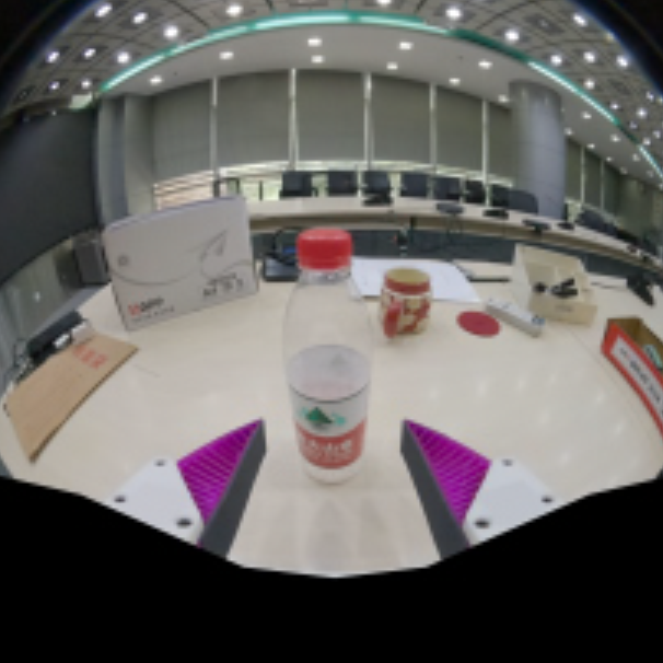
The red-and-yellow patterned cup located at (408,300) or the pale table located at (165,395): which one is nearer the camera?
The pale table, it seems.
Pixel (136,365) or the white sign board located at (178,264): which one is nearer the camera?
Pixel (136,365), it seems.
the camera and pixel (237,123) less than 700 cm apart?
yes
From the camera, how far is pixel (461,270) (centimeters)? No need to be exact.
Somewhere near 73 cm.
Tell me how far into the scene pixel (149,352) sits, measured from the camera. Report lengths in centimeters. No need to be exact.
About 44 cm.
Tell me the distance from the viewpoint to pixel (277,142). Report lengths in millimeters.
The depth is 4101 mm.
